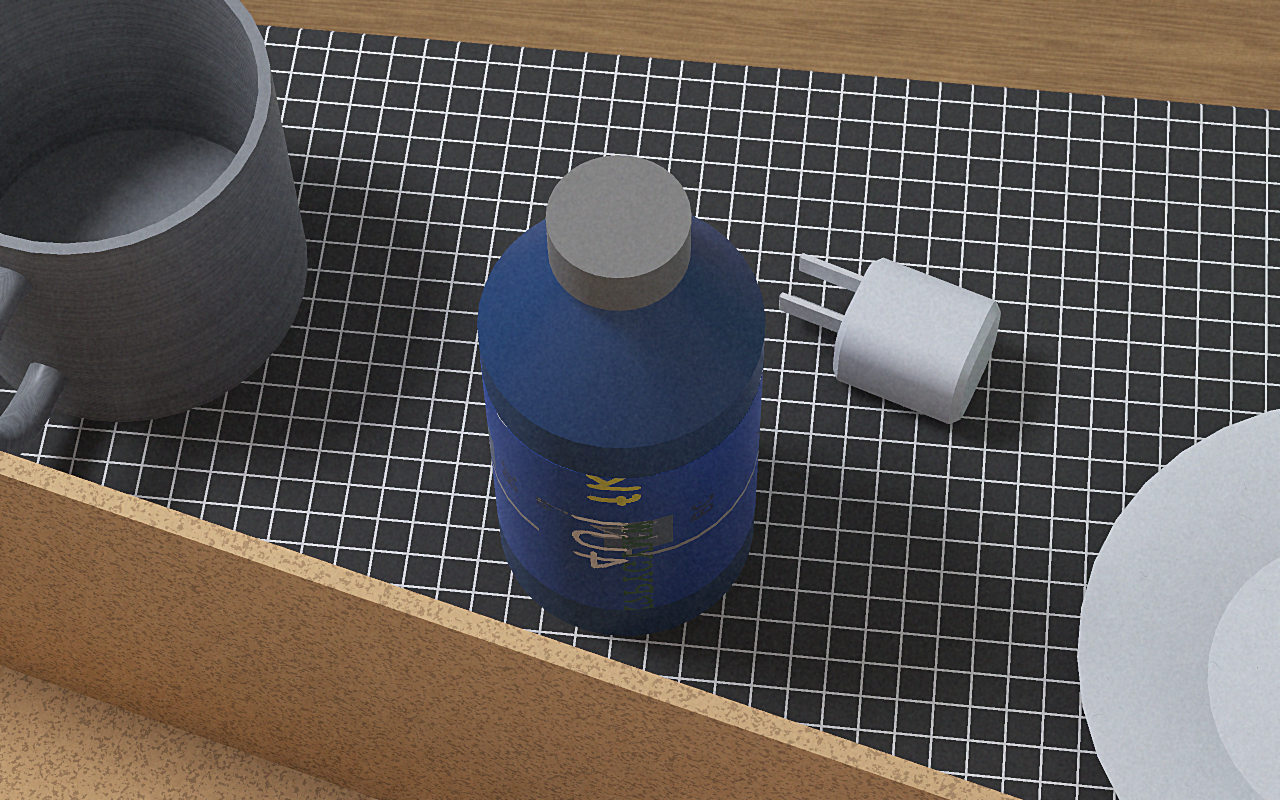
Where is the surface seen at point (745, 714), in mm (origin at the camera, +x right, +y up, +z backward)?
(21, -61, -567)

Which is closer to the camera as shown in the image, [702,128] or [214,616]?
[214,616]

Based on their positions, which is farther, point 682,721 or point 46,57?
point 46,57

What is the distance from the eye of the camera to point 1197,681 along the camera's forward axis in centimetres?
69.3

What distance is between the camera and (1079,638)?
0.69 metres

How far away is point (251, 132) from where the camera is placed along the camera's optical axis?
0.68 meters

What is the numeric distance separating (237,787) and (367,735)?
53 millimetres

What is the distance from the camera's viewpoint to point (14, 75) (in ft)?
2.42

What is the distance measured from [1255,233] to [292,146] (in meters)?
0.26

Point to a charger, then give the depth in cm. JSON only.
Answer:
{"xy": [905, 335], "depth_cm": 71.4}

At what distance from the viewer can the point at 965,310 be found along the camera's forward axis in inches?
28.22

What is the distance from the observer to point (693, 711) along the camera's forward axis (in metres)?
0.57

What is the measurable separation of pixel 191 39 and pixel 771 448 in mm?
178

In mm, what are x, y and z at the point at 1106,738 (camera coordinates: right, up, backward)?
(108, -79, -676)

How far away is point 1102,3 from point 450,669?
1235mm

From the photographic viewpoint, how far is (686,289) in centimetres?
61.2

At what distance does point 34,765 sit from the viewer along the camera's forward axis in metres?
0.69

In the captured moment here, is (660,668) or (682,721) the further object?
(660,668)
